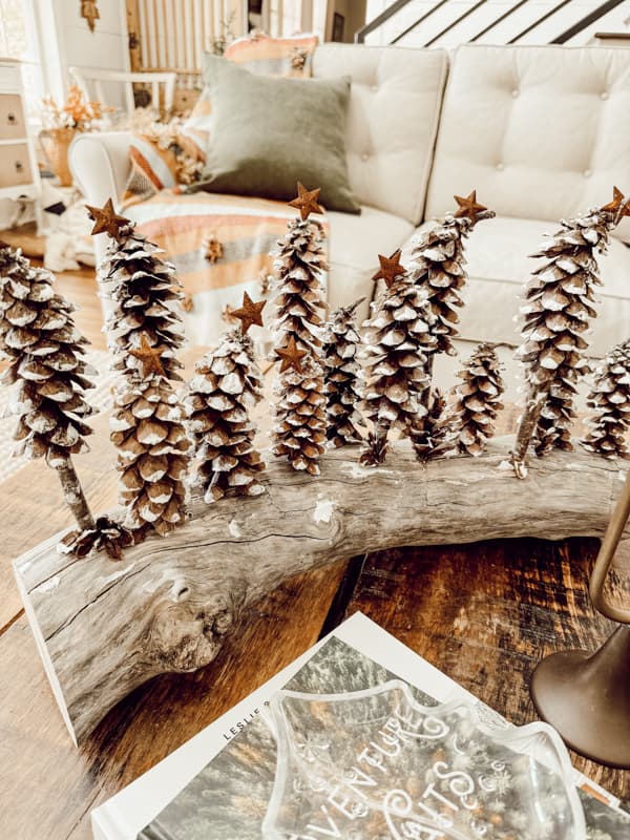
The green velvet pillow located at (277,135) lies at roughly 217.2cm from the camera.
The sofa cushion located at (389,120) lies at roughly 235.6cm from the camera.
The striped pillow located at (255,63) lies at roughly 239.2cm from the camera.
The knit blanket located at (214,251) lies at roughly 212.9cm from the camera.
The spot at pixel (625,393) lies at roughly 112.5cm from the camera.
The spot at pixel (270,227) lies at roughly 209.7cm from the camera.
